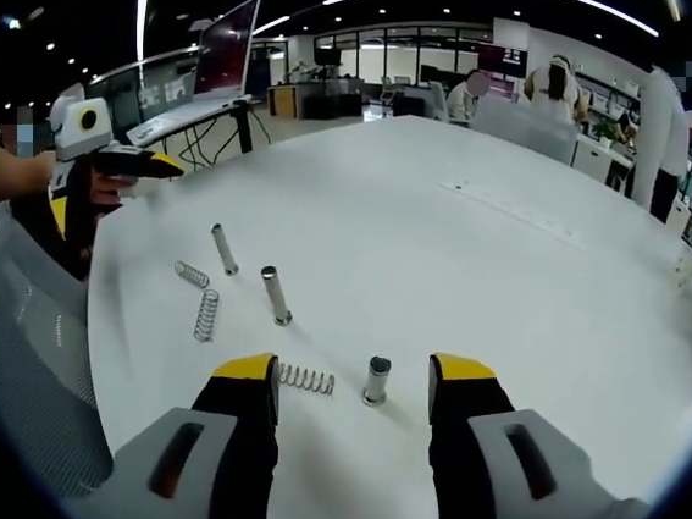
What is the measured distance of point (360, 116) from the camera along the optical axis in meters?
4.59

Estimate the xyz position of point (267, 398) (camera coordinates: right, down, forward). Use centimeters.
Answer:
(-2.8, 5.0, 8.0)

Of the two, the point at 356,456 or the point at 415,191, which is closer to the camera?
the point at 356,456

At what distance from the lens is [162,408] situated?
0.14 m

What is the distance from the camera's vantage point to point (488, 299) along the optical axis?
0.745ft

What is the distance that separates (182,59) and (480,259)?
6.33m

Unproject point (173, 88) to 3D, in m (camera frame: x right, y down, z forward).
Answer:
(-3.654, -3.534, 3.650)

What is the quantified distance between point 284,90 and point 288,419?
5.54 m

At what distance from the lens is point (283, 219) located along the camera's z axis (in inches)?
13.45

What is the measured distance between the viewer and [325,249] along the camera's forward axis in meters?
0.29

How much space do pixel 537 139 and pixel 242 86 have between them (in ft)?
3.26

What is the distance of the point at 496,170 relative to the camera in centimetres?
50.3

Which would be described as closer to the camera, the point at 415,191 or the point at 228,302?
the point at 228,302

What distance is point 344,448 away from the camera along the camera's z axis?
0.445ft

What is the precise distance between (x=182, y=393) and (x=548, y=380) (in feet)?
0.98

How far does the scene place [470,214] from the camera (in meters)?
0.35

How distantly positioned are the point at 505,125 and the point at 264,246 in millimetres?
999

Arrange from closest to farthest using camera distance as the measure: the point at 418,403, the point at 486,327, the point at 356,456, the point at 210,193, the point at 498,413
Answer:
the point at 498,413 → the point at 356,456 → the point at 418,403 → the point at 486,327 → the point at 210,193

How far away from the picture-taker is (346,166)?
489 millimetres

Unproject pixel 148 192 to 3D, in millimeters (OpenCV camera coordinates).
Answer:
(-458, -148, 456)

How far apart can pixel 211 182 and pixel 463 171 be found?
519 mm

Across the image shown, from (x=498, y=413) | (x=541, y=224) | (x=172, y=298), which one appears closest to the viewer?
(x=498, y=413)

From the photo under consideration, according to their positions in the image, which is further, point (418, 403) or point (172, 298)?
point (172, 298)
